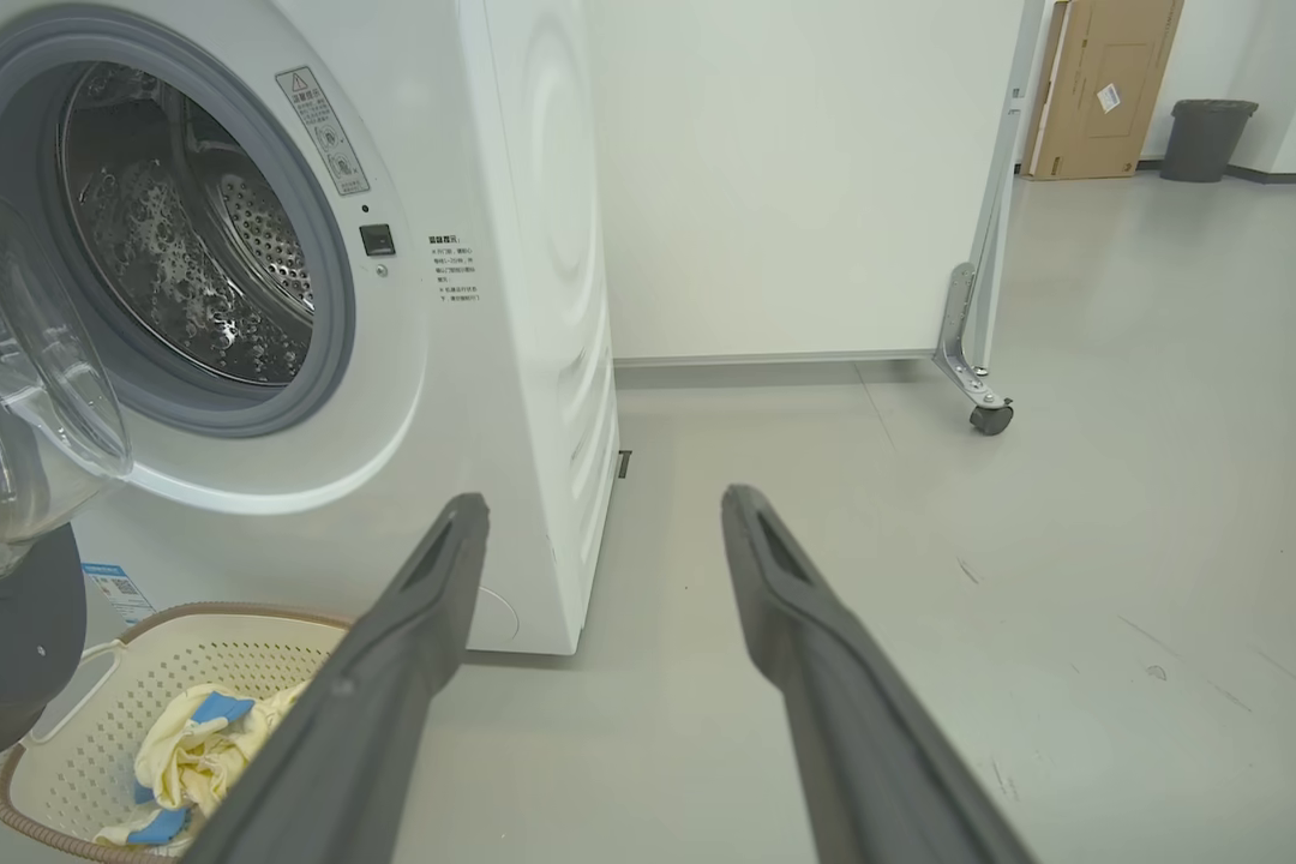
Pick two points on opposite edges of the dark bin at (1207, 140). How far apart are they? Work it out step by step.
True span ≈ 24.7 cm
Edges: (1170, 132), (1235, 146)
Span in pixels = √((1235 − 1170)² + (146 − 132)²) = 66 px
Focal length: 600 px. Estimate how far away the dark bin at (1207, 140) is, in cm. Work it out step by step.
Depth = focal length × true span ÷ span in pixels = 600 × 24.7 ÷ 66 = 224.5 cm
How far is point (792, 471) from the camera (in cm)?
90.8
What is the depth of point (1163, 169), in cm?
240.1
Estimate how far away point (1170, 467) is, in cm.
82.6
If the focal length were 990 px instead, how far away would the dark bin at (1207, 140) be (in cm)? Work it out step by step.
Depth = focal length × true span ÷ span in pixels = 990 × 24.7 ÷ 66 = 370.5 cm
